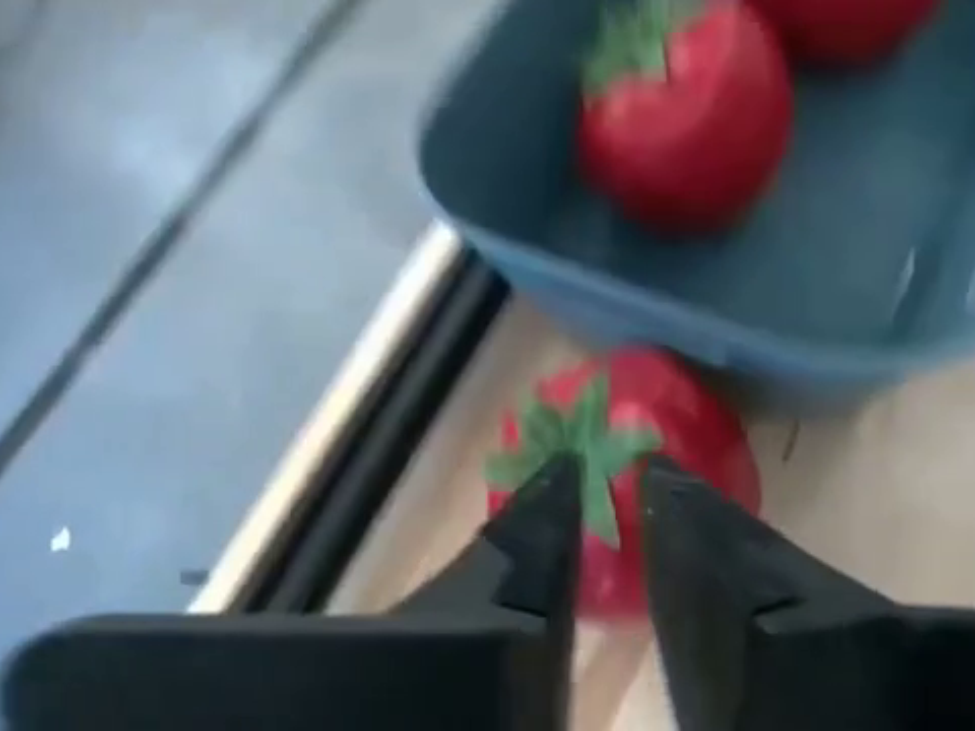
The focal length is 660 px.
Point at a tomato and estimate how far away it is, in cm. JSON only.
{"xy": [687, 102], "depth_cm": 17.5}
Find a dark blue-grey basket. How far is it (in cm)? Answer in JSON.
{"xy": [823, 301], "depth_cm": 20.7}
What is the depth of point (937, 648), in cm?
3.6
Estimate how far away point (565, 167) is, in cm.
22.8
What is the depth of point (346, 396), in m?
0.221
